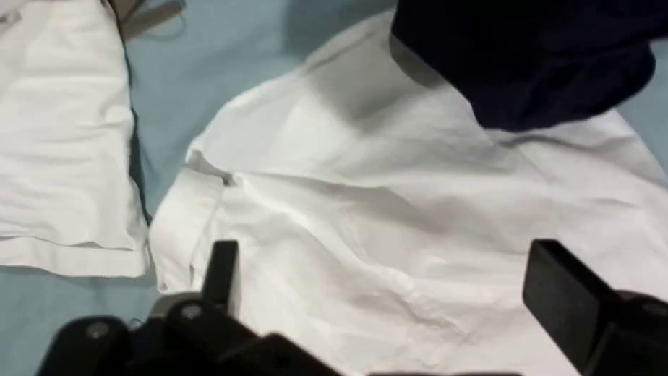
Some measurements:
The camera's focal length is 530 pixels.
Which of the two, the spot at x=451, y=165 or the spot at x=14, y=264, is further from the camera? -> spot at x=14, y=264
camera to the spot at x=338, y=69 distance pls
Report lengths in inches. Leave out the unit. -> 16
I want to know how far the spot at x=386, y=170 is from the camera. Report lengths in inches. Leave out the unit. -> 16
